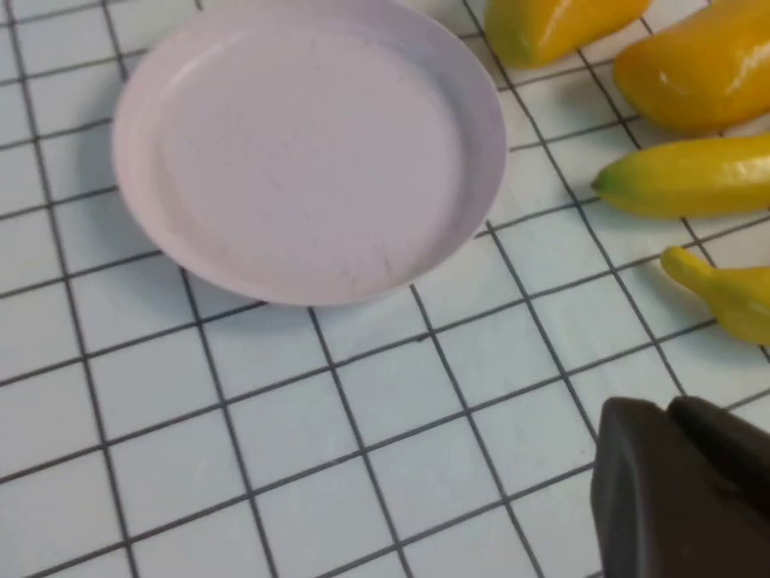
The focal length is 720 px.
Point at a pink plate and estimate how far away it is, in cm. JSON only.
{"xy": [307, 145], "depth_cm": 36.0}
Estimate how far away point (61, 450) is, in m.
0.292
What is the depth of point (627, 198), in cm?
34.2
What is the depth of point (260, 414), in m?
0.304
